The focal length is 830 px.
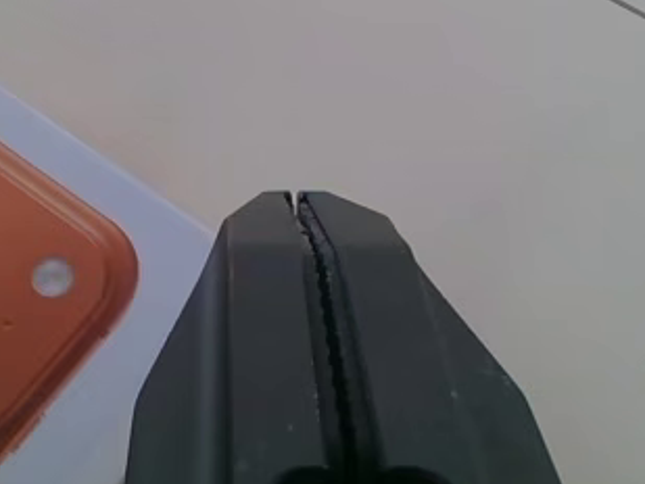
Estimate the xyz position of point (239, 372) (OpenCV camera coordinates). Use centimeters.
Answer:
(-0.7, 1.0, 6.5)

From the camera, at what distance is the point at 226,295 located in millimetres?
72

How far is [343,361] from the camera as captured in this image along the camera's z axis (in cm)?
6.8

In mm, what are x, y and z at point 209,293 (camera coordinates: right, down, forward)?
(-10, 5, 74)

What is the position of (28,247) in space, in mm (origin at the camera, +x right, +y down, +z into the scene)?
(-48, 1, 131)

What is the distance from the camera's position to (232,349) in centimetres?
6.6

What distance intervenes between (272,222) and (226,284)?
0.042 ft

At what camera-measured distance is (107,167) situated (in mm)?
155

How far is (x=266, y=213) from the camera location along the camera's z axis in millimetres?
86

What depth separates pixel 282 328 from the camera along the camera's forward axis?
0.225 feet

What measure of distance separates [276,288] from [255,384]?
11 millimetres

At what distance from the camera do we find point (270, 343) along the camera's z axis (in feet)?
0.22

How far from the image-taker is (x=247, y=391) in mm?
63

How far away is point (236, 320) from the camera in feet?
0.23
